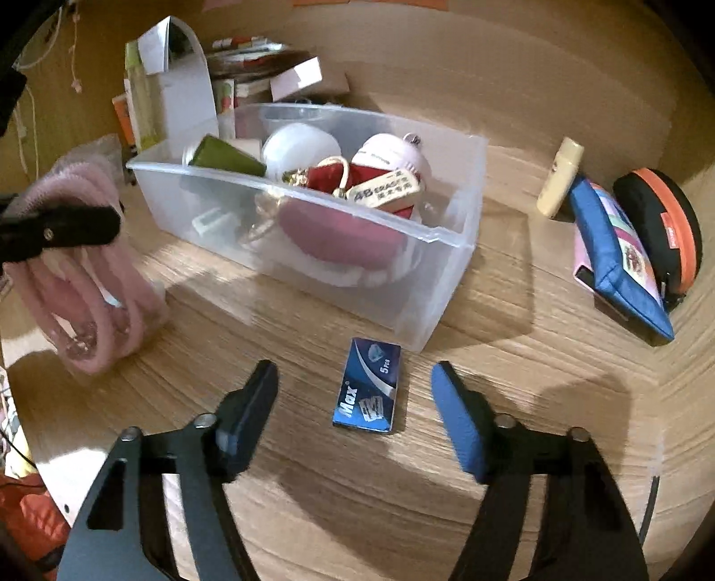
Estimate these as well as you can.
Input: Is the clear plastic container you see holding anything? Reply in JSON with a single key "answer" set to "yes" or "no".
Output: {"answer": "yes"}
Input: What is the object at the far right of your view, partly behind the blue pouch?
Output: A black pouch with an orange stripe
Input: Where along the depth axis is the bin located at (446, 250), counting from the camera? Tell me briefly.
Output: Maybe 92 millimetres.
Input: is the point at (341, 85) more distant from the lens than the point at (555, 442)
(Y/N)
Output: Y
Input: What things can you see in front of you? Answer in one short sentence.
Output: I can see a small blue box, a clear plastic bin of assorted items, two zippered pouches, a pale yellow tube or bottle, and a pink looped object on a wooden surface.
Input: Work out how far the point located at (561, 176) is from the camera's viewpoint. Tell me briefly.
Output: Maybe 215 millimetres.
